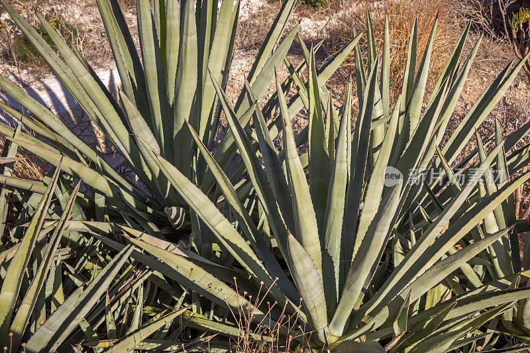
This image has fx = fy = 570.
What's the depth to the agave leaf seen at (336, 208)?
approx. 220 cm

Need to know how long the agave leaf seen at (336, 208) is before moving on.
approx. 90 cm

